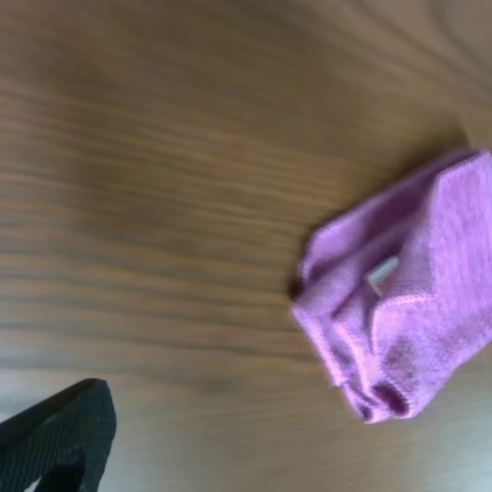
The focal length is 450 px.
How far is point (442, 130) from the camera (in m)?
0.31
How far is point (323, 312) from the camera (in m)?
0.24
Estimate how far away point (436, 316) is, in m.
0.28
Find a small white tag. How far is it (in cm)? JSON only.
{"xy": [377, 278], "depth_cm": 25.7}
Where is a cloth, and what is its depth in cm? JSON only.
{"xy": [395, 323], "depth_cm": 25.8}
